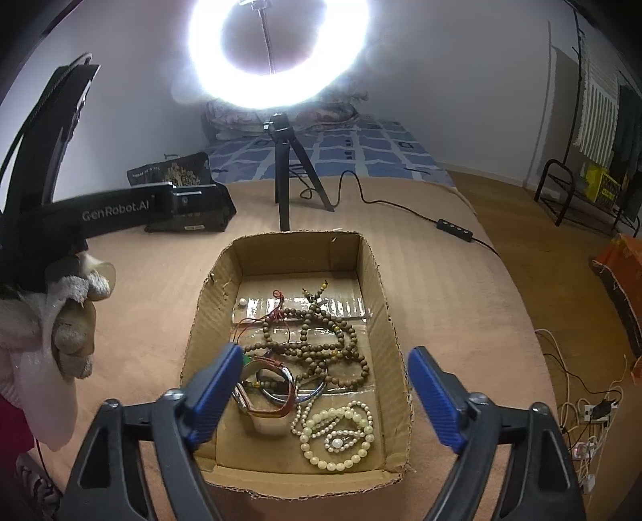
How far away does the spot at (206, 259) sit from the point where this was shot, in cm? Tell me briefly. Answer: The estimated depth of the spot at (206, 259) from the camera is 36.9 cm.
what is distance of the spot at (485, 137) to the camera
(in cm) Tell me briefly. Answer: The spot at (485, 137) appears at a camera distance of 124.8 cm.
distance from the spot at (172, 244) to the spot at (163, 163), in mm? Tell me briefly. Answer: The spot at (163, 163) lies at a distance from the spot at (172, 244) of about 157 mm.
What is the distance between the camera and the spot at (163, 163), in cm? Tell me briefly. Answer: The spot at (163, 163) lies at roughly 34.6 cm from the camera.
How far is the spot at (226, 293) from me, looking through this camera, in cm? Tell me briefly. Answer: The estimated depth of the spot at (226, 293) from the camera is 27.8 cm.
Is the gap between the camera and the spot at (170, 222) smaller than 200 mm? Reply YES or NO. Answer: NO.
